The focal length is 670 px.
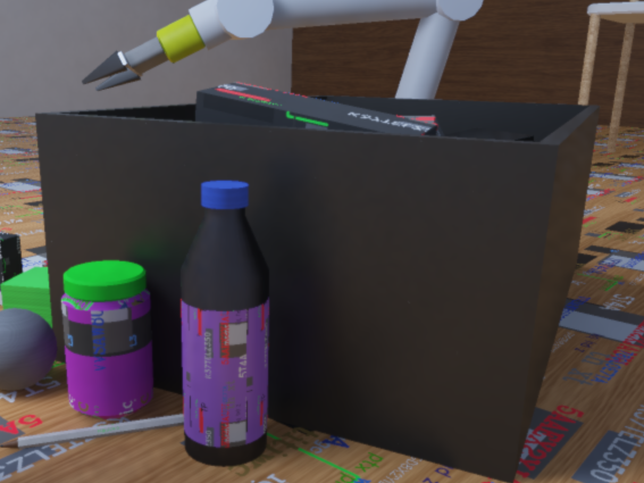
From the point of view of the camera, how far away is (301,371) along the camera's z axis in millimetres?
491

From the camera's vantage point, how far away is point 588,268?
962mm

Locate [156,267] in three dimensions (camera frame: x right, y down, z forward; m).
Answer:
(-0.131, 0.021, 0.524)

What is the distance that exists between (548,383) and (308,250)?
270 millimetres

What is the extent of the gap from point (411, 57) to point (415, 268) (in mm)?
835

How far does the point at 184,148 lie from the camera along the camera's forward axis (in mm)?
490

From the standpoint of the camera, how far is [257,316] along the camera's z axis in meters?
0.431

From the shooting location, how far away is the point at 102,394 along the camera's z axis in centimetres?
48.6

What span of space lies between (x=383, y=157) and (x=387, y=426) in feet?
0.616

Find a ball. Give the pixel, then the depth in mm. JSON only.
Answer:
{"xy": [14, 349], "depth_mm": 505}

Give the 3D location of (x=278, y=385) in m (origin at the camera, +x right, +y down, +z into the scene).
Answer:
(-0.032, 0.109, 0.502)

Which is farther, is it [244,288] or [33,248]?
[33,248]

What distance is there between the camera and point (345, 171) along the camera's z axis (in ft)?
1.458

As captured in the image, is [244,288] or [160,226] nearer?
[244,288]

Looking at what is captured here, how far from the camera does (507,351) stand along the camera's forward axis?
0.428 meters

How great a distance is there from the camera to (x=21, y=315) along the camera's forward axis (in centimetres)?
52.3

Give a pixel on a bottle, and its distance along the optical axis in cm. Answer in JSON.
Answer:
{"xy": [225, 333], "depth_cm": 42.2}

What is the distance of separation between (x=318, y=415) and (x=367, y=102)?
0.647 meters
